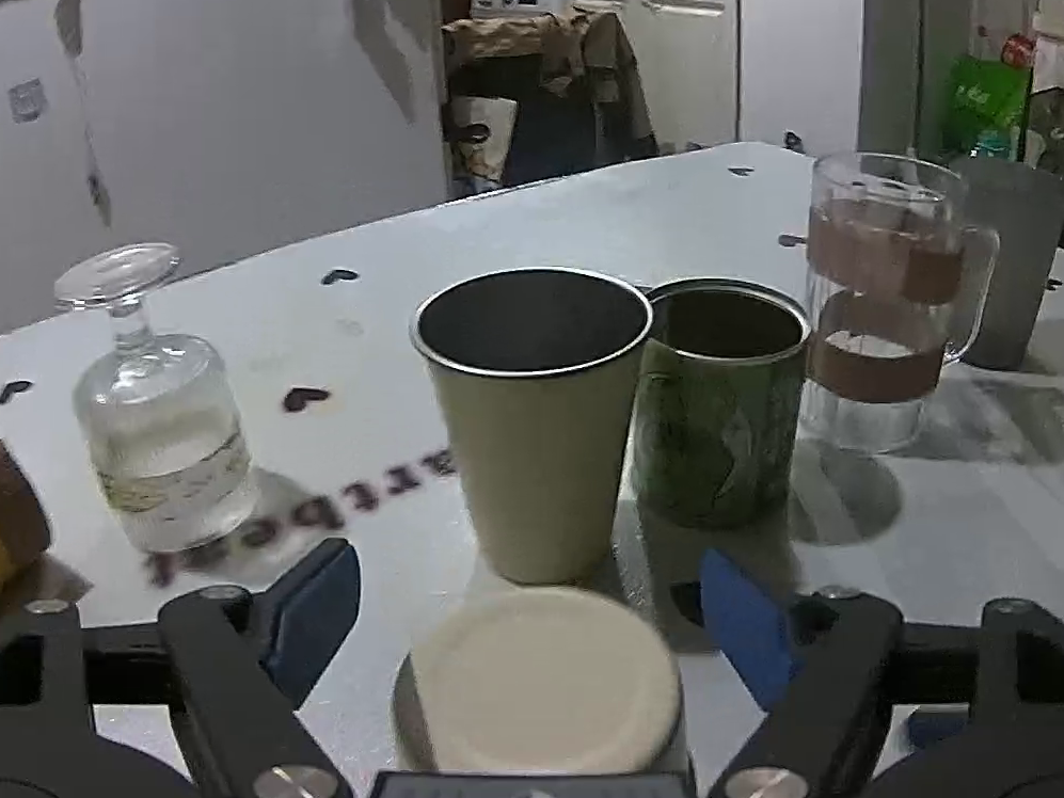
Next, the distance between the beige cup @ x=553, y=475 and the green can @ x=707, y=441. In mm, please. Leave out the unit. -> 70
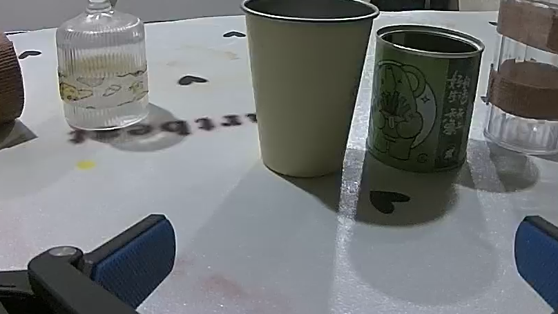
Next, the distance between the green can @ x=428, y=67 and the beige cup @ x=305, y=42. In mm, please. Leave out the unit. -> 80
